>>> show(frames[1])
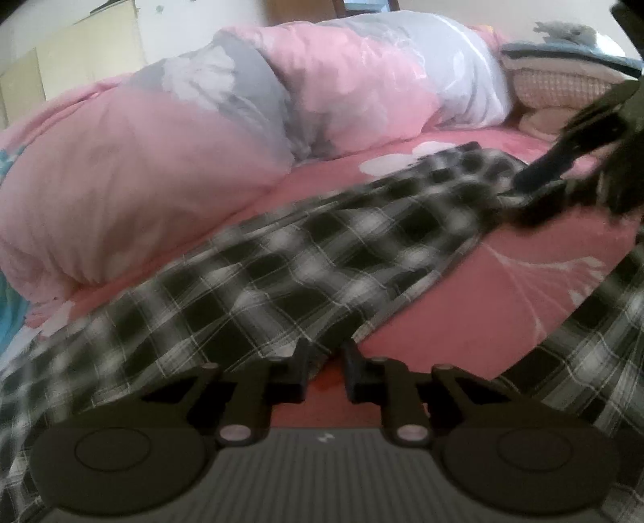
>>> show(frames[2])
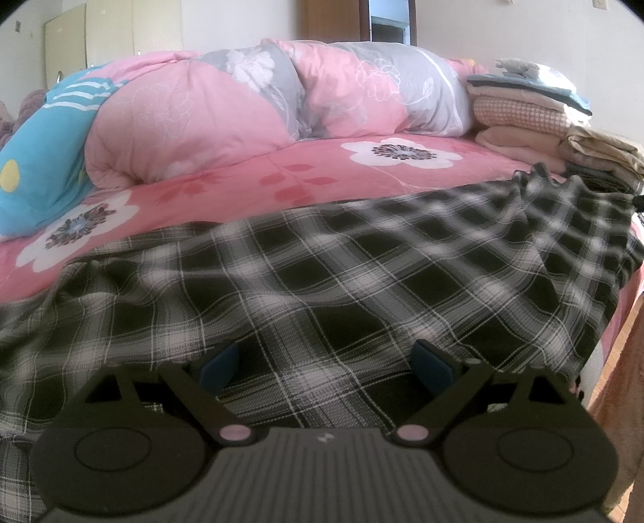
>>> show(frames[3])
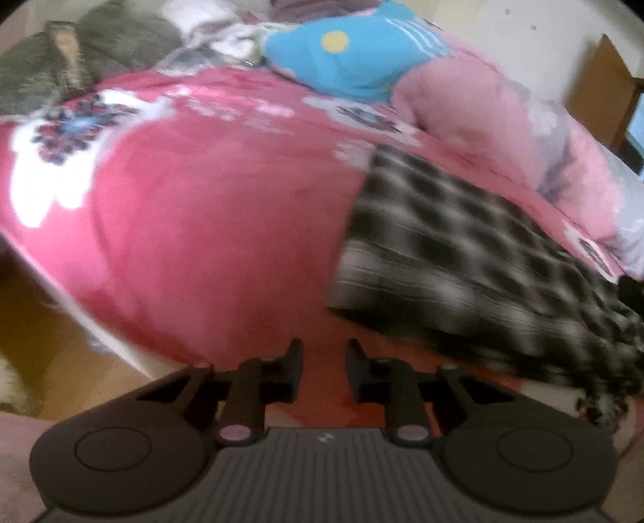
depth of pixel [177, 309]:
17.0 centimeters
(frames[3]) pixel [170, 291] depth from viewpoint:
17.3 centimeters
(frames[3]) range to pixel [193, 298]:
17.2 centimeters
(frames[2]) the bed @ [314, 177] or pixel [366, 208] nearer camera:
pixel [366, 208]
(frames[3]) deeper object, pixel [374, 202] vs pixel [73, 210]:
pixel [374, 202]
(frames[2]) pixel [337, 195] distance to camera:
38.1 centimeters
